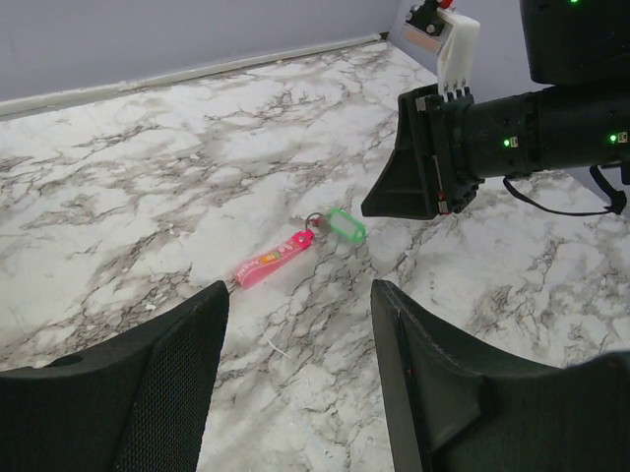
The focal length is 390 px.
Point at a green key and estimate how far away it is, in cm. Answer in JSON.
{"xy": [345, 225], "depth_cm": 45.0}
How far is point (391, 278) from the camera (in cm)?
42.4
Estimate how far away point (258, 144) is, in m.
0.511
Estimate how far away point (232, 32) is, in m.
0.601
